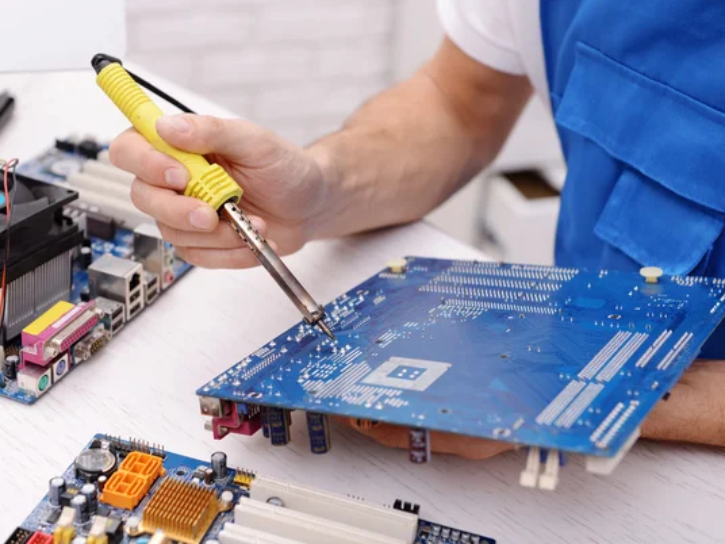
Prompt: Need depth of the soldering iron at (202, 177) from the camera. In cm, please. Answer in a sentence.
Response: Relative to the camera, the soldering iron at (202, 177) sits at a depth of 72.7 centimetres.

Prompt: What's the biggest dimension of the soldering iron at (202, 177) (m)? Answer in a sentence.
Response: End to end, the soldering iron at (202, 177) spans about 0.192 metres.

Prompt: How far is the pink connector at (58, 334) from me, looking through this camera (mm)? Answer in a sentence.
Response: The pink connector at (58, 334) appears at a camera distance of 730 millimetres.

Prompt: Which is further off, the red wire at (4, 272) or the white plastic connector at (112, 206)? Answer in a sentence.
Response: Of the two, the red wire at (4, 272) and the white plastic connector at (112, 206), the farther is the white plastic connector.

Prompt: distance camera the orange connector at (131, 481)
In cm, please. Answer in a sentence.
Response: The camera sees the orange connector at (131, 481) at a depth of 65.6 centimetres.

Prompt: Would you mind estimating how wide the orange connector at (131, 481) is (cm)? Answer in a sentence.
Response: Edge to edge, the orange connector at (131, 481) spans 1.7 centimetres.

